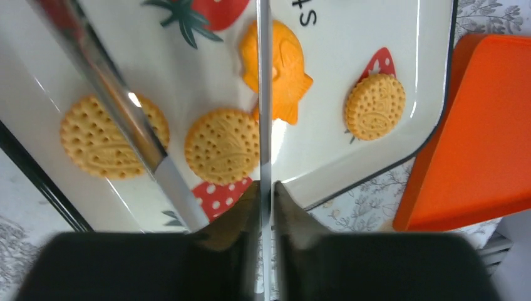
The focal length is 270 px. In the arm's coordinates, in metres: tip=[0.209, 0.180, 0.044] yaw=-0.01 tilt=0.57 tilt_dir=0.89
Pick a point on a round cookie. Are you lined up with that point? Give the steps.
Round cookie: at (221, 143)
Going straight down, the gripper lands at: (252, 166)
Gap right in the image ≈ -0.017 m
Gap up in the image ≈ 0.018 m
Image right, in the arm's axes = (cos(yaw), sin(yaw)) = (cos(-0.01), sin(-0.01)) = (1.000, -0.010)
Image up, in the arm's axes = (-sin(yaw), cos(yaw)) = (0.010, 1.000)
Move = gap right × image right + gap up × image up = -0.017 × (1.000, -0.010) + 0.018 × (0.010, 1.000) = (-0.017, 0.018) m
New position = tip + move = (0.209, 0.180) + (-0.017, 0.018) = (0.192, 0.198) m
Distance to move = √((-0.017)² + 0.018²) = 0.025 m
Lined up (within 0.02 m)? 0.025 ≥ 0.02, so no
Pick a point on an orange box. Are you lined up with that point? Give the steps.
Orange box: at (469, 185)
Going straight down, the gripper lands at: (252, 166)
Gap right in the image ≈ 0.268 m
Gap up in the image ≈ -0.087 m
Image right, in the arm's axes = (cos(yaw), sin(yaw)) = (cos(-0.01), sin(-0.01)) = (1.000, -0.010)
Image up, in the arm's axes = (-sin(yaw), cos(yaw)) = (0.010, 1.000)
Move = gap right × image right + gap up × image up = 0.268 × (1.000, -0.010) + (-0.087) × (0.010, 1.000) = (0.267, -0.090) m
New position = tip + move = (0.209, 0.180) + (0.267, -0.090) = (0.476, 0.090) m
Distance to move = √(0.267² + (-0.090)²) = 0.282 m
Lined up (within 0.02 m)? 0.282 ≥ 0.02, so no
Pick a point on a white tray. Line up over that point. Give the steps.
White tray: at (186, 76)
Going straight down, the gripper lands at: (252, 166)
Gap right in the image ≈ -0.032 m
Gap up in the image ≈ 0.056 m
Image right, in the arm's axes = (cos(yaw), sin(yaw)) = (cos(-0.01), sin(-0.01)) = (1.000, -0.010)
Image up, in the arm's axes = (-sin(yaw), cos(yaw)) = (0.010, 1.000)
Move = gap right × image right + gap up × image up = -0.032 × (1.000, -0.010) + 0.056 × (0.010, 1.000) = (-0.031, 0.056) m
New position = tip + move = (0.209, 0.180) + (-0.031, 0.056) = (0.178, 0.236) m
Distance to move = √((-0.031)² + 0.056²) = 0.064 m
Lined up before moving (within 0.02 m)? 0.064 ≥ 0.02, so no
